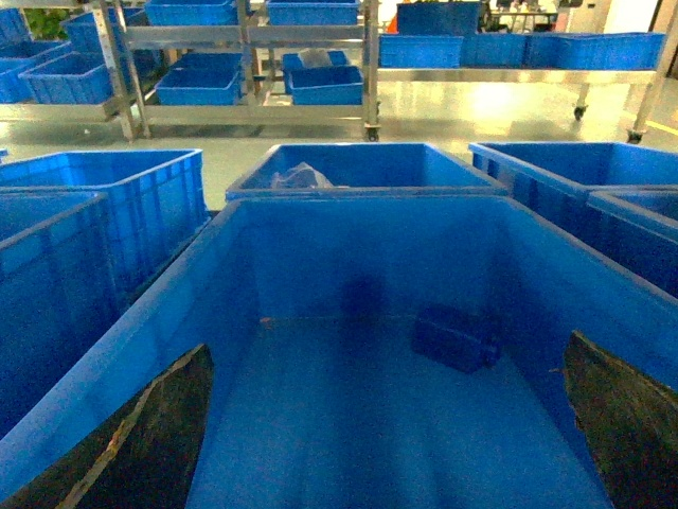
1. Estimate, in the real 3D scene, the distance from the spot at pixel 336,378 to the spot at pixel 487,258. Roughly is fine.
About 9 inches, straight-line.
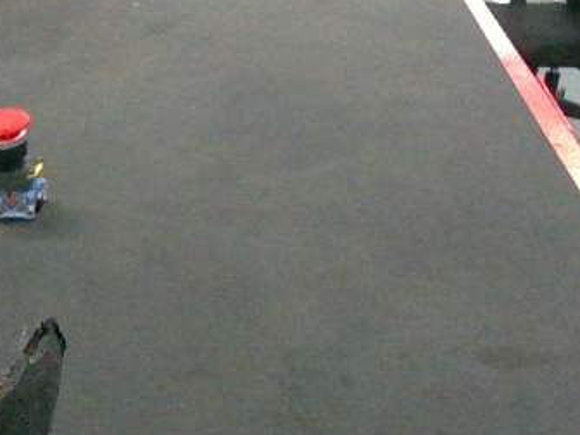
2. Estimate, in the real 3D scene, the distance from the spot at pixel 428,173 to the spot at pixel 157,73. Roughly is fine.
About 14 inches, straight-line.
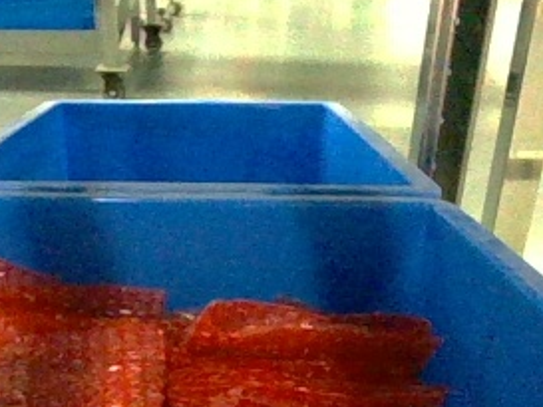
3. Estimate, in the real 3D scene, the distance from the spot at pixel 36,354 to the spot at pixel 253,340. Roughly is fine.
About 5 inches, straight-line.
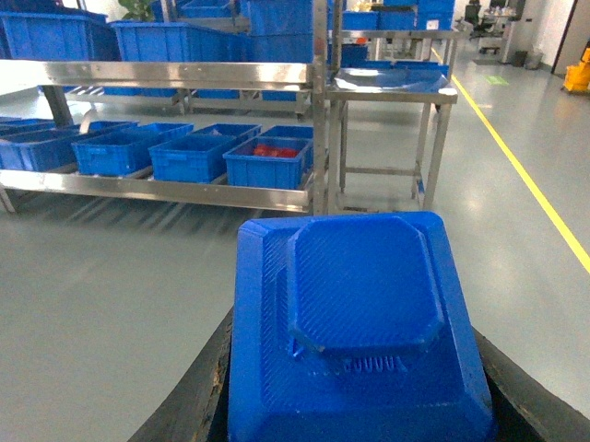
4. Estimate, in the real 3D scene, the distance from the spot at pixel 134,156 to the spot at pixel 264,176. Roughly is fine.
About 31 inches, straight-line.
